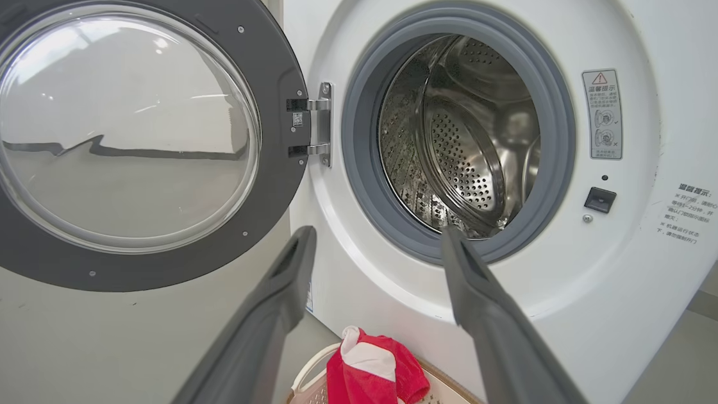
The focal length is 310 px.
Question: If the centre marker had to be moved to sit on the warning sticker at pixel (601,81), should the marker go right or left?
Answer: right

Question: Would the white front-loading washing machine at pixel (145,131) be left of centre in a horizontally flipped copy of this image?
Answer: no

